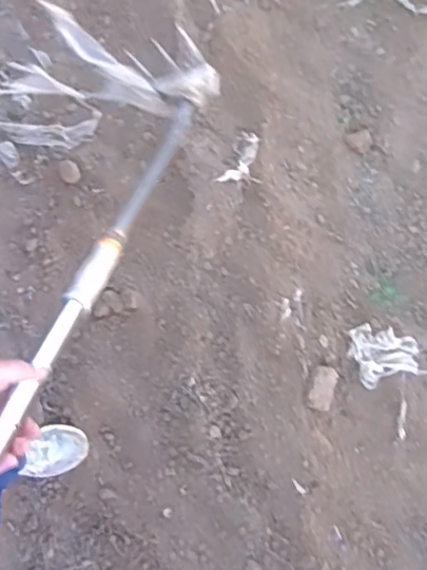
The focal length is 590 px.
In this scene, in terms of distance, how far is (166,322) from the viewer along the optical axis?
1323 mm

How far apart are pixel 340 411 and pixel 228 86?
31.67 inches

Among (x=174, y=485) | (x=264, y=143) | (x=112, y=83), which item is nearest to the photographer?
(x=112, y=83)

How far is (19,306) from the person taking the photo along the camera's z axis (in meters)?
1.32

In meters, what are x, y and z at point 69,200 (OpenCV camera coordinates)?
(-0.339, -0.200, 1.360)

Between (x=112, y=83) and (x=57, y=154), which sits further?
(x=57, y=154)

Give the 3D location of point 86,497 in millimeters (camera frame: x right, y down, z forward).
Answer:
(-267, 444, 1251)

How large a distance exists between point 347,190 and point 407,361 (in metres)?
0.43

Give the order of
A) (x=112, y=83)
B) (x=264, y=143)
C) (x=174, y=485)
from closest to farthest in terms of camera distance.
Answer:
1. (x=112, y=83)
2. (x=174, y=485)
3. (x=264, y=143)

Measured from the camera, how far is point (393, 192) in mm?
1487

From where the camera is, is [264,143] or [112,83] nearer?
[112,83]

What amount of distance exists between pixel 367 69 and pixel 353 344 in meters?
0.71

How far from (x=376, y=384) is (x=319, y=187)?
0.48 meters

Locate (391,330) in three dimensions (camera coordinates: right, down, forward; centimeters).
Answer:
(40.6, 10.3, 140.6)

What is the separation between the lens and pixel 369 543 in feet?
4.36

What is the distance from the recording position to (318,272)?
1411 mm

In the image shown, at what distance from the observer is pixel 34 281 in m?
1.33

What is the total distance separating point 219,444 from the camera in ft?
4.22

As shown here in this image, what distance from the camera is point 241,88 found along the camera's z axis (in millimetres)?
1437

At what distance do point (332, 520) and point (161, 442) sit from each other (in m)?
0.39

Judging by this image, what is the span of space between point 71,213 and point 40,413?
17.81 inches

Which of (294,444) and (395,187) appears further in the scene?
(395,187)

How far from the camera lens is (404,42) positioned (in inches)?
60.26
